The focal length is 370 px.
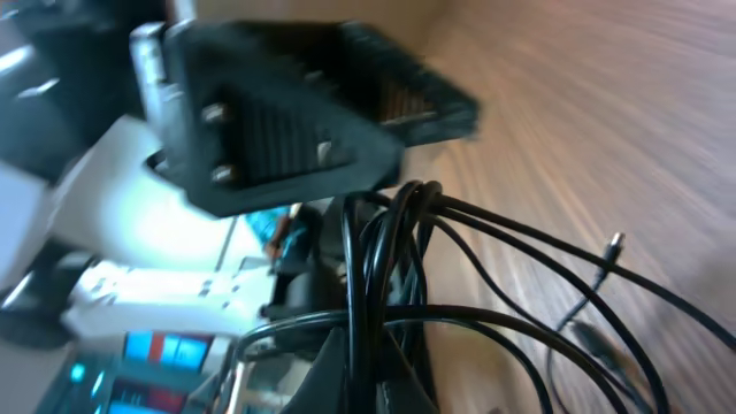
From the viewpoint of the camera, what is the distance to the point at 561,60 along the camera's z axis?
13.62 inches

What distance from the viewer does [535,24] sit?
0.403 m

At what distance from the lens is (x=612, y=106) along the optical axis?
0.279 metres

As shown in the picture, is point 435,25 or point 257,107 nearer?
point 257,107

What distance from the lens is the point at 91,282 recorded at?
0.364m

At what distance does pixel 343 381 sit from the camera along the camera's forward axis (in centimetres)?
6.5

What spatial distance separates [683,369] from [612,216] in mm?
98

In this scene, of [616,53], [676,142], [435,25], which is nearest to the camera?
[676,142]

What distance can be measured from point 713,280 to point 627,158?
0.096 m

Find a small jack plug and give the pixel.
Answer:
(612, 244)

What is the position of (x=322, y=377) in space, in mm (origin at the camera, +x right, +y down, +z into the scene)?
(-7, 30, 65)

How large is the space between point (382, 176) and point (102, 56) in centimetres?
17.2

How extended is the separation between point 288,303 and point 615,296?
0.270 meters

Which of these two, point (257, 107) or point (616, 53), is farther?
point (616, 53)

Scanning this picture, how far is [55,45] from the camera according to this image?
18.2 cm

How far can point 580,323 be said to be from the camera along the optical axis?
24.8 centimetres

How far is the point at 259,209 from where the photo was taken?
131 mm

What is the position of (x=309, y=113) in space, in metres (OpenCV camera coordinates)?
(-0.016, -0.027, 0.110)
